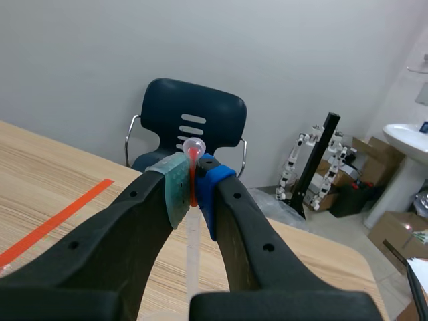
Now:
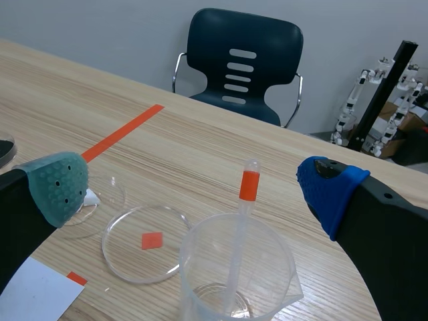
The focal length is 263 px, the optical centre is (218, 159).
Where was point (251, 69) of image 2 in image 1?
[201, 133]
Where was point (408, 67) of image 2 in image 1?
[335, 134]
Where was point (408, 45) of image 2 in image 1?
[333, 117]
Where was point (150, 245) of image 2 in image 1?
out of view
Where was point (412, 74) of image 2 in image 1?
[339, 140]
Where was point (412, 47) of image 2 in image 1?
[336, 118]
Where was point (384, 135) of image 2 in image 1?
[321, 190]
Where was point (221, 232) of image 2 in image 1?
out of view
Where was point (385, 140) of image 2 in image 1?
[322, 194]
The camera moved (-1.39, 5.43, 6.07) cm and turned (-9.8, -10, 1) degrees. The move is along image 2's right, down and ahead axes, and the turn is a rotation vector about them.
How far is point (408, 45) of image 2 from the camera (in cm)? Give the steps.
In image 1: (333, 117)
Lens distortion: too large to triangulate
Depth by eye ~ 132.2 cm
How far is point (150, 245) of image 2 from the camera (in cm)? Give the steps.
In image 1: out of view, so can't triangulate
Depth by eye ~ 26.9 cm
